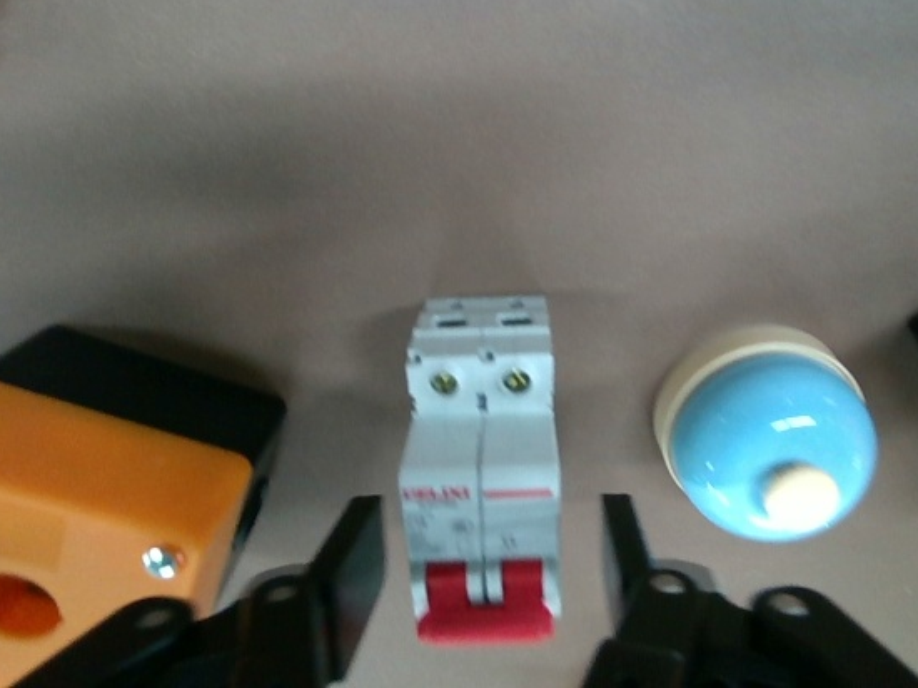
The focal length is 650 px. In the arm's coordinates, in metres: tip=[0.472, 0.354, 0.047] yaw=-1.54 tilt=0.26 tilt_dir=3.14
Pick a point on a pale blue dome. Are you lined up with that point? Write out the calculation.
Pale blue dome: pixel (766, 430)
Spot straight below the gripper: (490, 525)
Gap right in the picture ≈ 0.074 m
Gap up in the picture ≈ 0.017 m
Picture right, in the arm's axes = (cos(yaw), sin(yaw)) = (cos(-1.54), sin(-1.54)) = (0.031, -1.000)
Picture up, in the arm's axes = (-sin(yaw), cos(yaw)) = (1.000, 0.031)
Move = gap right × picture right + gap up × picture up = 0.074 × (0.031, -1.000) + 0.017 × (1.000, 0.031) = (0.019, -0.073) m
New position = tip + move = (0.472, 0.354) + (0.019, -0.073) = (0.491, 0.281) m
Length of the move = √(0.019² + (-0.073)²) = 0.075 m
Lined up (within 0.02 m)? 0.075 ≥ 0.02, so no
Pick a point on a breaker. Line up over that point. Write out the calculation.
Breaker: pixel (483, 471)
Spot straight below the gripper: (490, 525)
Gap right in the picture ≈ 0.000 m
Gap up in the picture ≈ 0.023 m
Picture right, in the arm's axes = (cos(yaw), sin(yaw)) = (cos(-1.54), sin(-1.54)) = (0.031, -1.000)
Picture up, in the arm's axes = (-sin(yaw), cos(yaw)) = (1.000, 0.031)
Move = gap right × picture right + gap up × picture up = 0.000 × (0.031, -1.000) + 0.023 × (1.000, 0.031) = (0.023, 0.001) m
New position = tip + move = (0.472, 0.354) + (0.023, 0.001) = (0.495, 0.355) m
Length of the move = √(0.023² + 0.001²) = 0.023 m
Lined up already (within 0.02 m)? 0.023 ≥ 0.02, so no
